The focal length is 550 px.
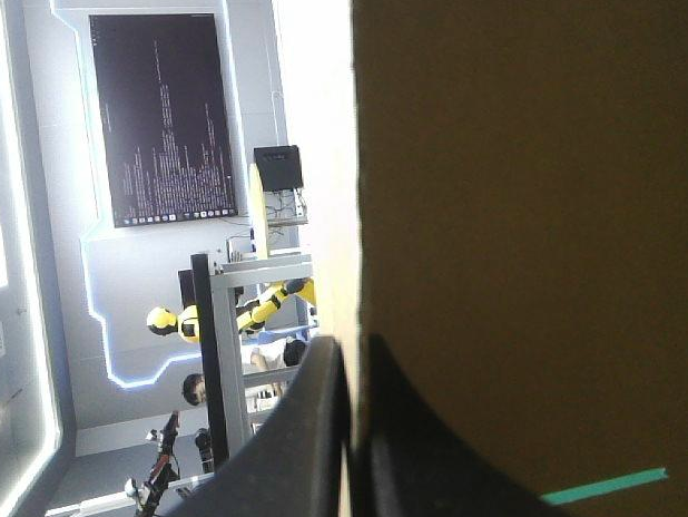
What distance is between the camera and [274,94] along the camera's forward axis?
18.572 feet

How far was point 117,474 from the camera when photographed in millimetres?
5228

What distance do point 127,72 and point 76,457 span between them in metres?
3.764

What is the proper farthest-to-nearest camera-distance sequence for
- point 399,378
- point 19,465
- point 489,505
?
1. point 19,465
2. point 399,378
3. point 489,505

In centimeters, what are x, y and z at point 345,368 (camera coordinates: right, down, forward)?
(0.0, 2.1, 10.6)

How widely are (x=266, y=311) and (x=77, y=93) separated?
3.496m

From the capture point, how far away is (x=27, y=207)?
4945mm

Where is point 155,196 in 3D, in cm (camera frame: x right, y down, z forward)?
(-187.7, -61.8, 547.2)

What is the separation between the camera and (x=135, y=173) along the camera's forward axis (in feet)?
17.763

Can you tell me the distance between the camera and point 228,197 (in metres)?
5.630

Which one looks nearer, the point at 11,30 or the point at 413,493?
the point at 413,493

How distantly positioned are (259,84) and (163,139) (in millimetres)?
1134

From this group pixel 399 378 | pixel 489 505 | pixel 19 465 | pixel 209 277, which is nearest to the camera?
pixel 489 505

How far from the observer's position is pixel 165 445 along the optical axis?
2243 mm

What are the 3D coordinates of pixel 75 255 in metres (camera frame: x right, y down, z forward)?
(-2.610, -0.031, 5.391)

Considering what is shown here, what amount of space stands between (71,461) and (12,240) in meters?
2.164

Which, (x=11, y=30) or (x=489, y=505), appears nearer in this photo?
(x=489, y=505)

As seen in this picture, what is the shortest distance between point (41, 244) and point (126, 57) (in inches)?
77.24

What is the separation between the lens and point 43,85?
5.229 m

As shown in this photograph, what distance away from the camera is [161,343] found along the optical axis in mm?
5617

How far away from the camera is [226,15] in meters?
5.506

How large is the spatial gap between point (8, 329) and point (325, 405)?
5390 millimetres

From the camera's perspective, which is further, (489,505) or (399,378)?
(399,378)
